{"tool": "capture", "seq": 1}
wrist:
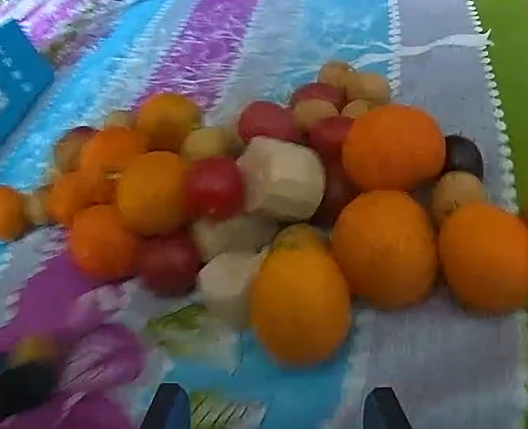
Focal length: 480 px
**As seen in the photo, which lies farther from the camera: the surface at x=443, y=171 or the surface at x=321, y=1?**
surface at x=321, y=1

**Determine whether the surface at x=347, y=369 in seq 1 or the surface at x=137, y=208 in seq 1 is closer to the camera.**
surface at x=347, y=369 in seq 1

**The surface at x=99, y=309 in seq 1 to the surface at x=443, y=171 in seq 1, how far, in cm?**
16.3

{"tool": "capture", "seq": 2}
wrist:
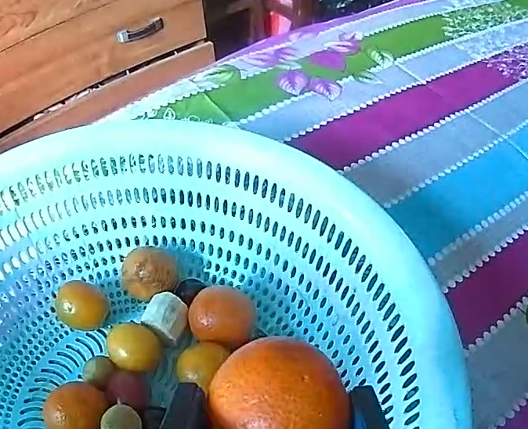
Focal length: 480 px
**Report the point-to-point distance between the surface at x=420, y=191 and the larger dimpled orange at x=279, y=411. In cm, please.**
34.7

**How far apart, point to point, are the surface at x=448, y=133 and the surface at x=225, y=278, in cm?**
28.1

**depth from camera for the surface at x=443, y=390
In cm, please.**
19.2

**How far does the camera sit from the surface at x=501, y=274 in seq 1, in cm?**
14.0

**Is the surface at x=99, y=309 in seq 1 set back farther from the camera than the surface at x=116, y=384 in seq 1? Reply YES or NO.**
YES

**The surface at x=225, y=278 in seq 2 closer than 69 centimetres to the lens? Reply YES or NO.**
YES

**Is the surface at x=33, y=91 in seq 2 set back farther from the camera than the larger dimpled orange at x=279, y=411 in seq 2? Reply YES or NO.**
YES

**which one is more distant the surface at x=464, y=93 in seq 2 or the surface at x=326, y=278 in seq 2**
surface at x=464, y=93 in seq 2

